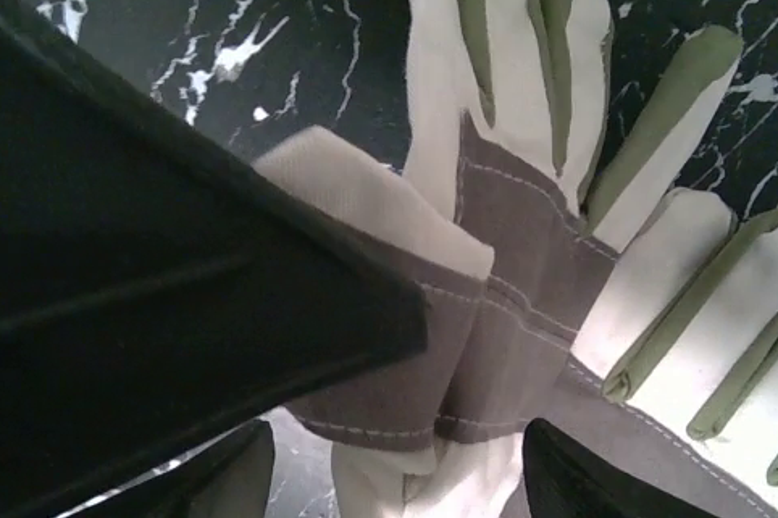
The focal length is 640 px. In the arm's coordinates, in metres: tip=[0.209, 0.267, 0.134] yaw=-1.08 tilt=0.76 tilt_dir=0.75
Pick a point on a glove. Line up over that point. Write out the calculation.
Glove: pixel (507, 44)
Going straight down, the gripper lands at: (398, 433)
Error right in the image ≈ 0.019 m
Error up in the image ≈ 0.100 m
Image right, in the arm's axes = (cos(yaw), sin(yaw)) = (cos(-1.08), sin(-1.08)) = (0.471, -0.882)
Image up, in the arm's axes = (-sin(yaw), cos(yaw)) = (0.882, 0.471)
Move = error right * image right + error up * image up = 0.019 * (0.471, -0.882) + 0.100 * (0.882, 0.471) = (0.097, 0.030) m
Target = tip + move = (0.209, 0.267) + (0.097, 0.030) = (0.306, 0.297) m
Length of the move = sqrt(0.097^2 + 0.030^2) = 0.102 m
Lined up already (within 0.02 m)? 0.102 >= 0.02, so no
